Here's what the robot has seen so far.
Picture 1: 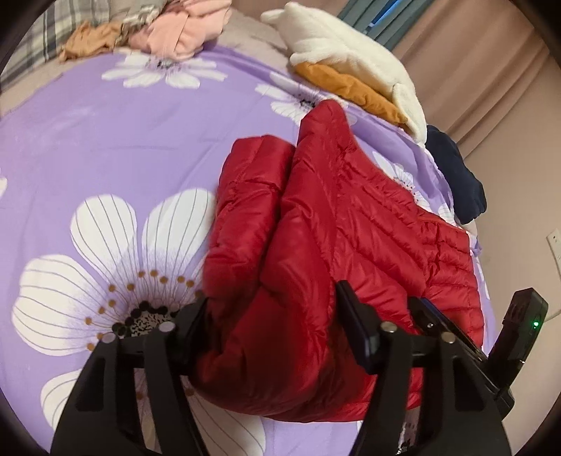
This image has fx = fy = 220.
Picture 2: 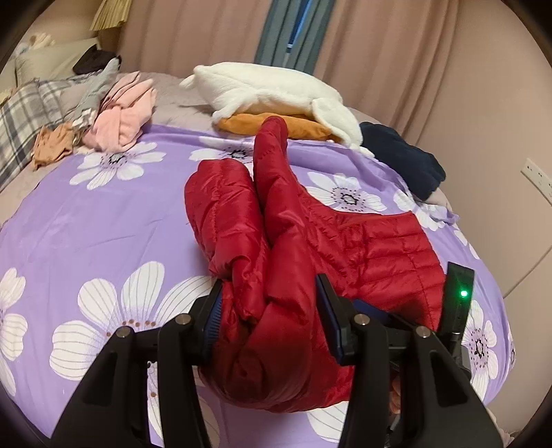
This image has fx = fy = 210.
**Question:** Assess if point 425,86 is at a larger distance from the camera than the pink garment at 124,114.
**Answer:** yep

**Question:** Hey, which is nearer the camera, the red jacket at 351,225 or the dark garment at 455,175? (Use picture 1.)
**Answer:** red jacket

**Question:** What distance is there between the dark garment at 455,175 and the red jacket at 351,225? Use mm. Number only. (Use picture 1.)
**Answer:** 544

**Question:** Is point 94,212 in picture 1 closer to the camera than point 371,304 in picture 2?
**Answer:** yep

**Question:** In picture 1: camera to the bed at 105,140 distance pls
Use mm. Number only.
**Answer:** 150

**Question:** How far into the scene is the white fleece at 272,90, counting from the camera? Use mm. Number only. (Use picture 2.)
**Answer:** 443

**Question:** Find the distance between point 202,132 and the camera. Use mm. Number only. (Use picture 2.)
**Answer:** 466

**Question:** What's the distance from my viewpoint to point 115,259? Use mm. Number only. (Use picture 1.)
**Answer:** 114

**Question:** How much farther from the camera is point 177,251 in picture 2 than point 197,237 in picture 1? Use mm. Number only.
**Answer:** 95

